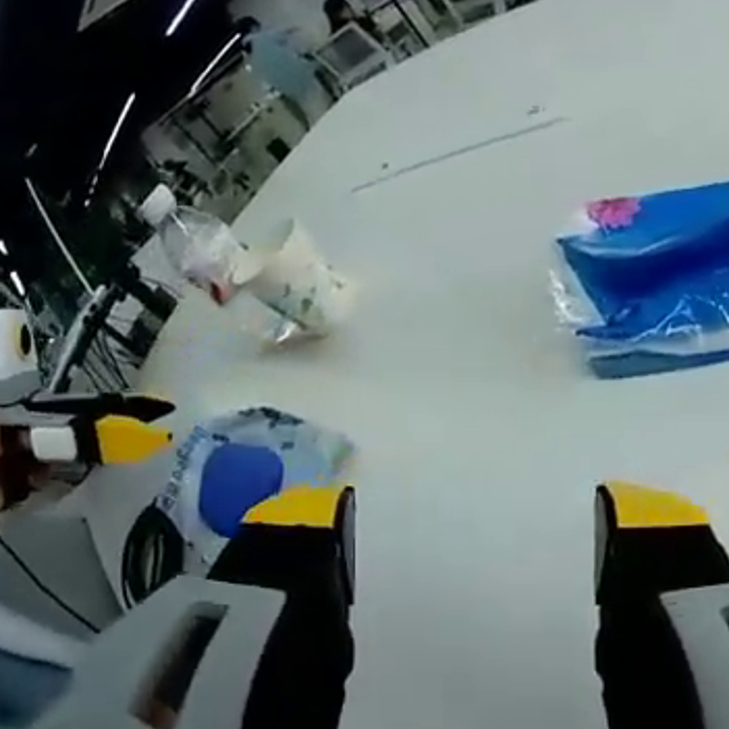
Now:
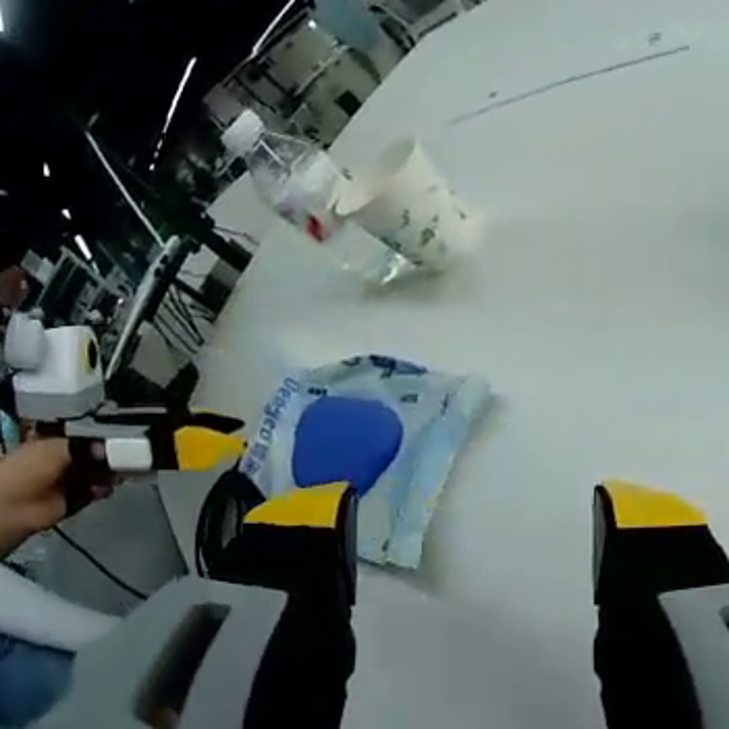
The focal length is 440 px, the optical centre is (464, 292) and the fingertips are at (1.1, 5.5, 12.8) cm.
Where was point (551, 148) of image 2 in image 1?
[423, 223]
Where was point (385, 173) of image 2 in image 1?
[273, 248]
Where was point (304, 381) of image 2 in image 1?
[209, 428]
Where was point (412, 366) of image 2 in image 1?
[292, 417]
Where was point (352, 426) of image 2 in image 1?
[246, 469]
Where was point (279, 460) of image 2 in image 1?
[188, 499]
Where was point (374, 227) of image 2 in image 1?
[264, 295]
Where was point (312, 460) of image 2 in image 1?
[215, 499]
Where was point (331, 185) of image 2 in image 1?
[228, 257]
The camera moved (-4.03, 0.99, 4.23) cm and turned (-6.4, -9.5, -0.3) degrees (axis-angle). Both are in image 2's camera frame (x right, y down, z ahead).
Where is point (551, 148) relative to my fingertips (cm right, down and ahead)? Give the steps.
Same point in image 1: (423, 223)
Lens distortion: too large to triangulate
Depth ≈ 32.0 cm
Right of the camera ≈ 6.7 cm
Down from the camera ≈ -11.1 cm
Offset = (right, down, depth) - fingertips = (6.7, -11.1, 32.0) - (1.1, 5.5, 12.8) = (5.6, -16.6, 19.2) cm
Would the fingertips close on that exact spot? no
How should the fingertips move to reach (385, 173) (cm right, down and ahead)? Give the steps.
Same point in image 1: (273, 248)
Lens distortion: too large to triangulate
Depth ≈ 29.1 cm
Right of the camera ≈ -5.4 cm
Down from the camera ≈ -8.2 cm
Offset = (right, down, depth) - fingertips = (-5.4, -8.2, 29.1) - (1.1, 5.5, 12.8) = (-6.5, -13.7, 16.3) cm
Would the fingertips close on that exact spot? no
